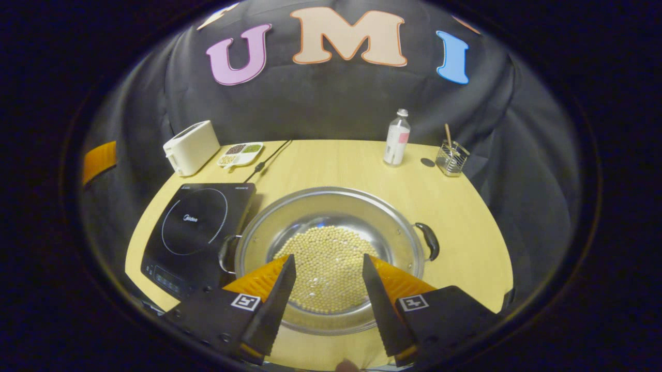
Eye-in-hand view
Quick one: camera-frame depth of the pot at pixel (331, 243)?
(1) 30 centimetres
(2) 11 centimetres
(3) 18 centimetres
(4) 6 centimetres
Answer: 1
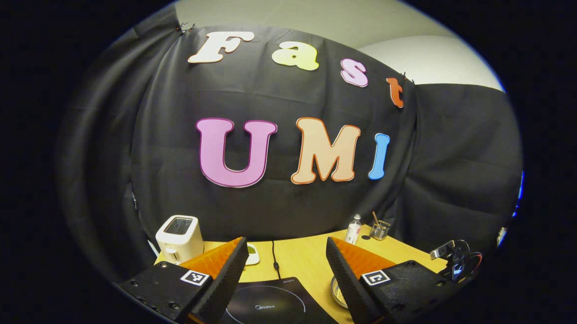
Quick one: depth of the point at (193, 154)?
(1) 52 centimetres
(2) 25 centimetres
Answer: 1
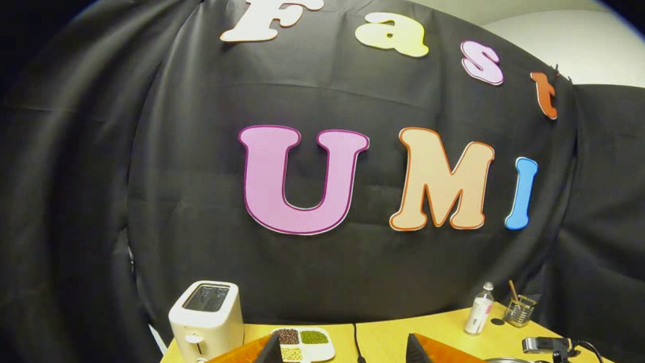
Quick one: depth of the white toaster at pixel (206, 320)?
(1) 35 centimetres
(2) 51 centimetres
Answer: 1
